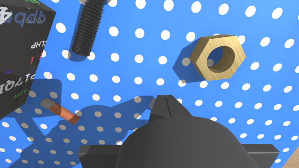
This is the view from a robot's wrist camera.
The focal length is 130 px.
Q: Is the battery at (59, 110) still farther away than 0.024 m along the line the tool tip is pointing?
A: No
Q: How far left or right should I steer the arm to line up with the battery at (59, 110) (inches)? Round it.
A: Left by 5 in
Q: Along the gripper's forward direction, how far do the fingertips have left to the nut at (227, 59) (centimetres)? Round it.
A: 1 cm
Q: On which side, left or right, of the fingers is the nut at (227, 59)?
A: Right
